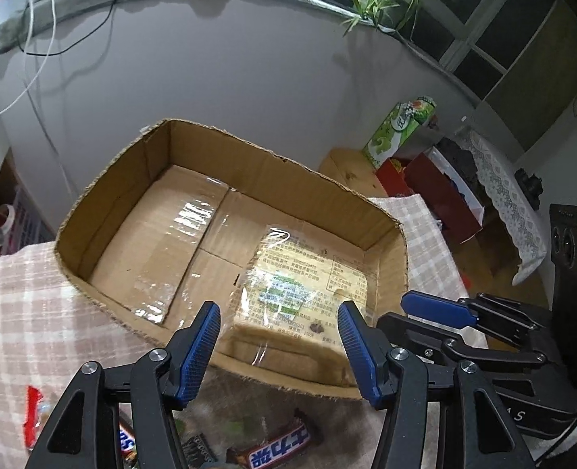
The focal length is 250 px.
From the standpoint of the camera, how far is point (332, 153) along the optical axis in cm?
81.6

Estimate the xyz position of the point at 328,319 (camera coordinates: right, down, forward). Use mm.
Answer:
(31, 65, 180)

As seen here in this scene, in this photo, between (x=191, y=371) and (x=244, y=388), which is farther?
(x=244, y=388)

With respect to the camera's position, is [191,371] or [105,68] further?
[105,68]

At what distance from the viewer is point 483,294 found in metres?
0.14

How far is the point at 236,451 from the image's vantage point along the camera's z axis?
0.13m

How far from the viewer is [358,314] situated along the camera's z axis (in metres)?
0.10

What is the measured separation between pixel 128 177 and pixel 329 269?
191 mm

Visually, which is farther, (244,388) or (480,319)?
(244,388)

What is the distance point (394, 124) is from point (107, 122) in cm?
82.8

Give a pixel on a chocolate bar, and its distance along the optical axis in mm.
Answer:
(277, 450), 133 mm

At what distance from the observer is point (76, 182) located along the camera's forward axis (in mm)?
487

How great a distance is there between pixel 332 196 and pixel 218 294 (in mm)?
138

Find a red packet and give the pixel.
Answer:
[32,413]

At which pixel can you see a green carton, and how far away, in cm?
(402, 127), 69.3 cm

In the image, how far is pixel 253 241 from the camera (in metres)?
0.23

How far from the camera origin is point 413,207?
0.37 m

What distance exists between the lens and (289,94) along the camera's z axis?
556 mm

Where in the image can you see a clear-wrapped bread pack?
[301, 301]

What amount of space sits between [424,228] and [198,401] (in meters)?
0.38

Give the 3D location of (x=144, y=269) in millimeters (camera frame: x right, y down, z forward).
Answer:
(-119, 28, 180)

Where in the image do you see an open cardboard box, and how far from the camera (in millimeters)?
(116,184), 167 millimeters
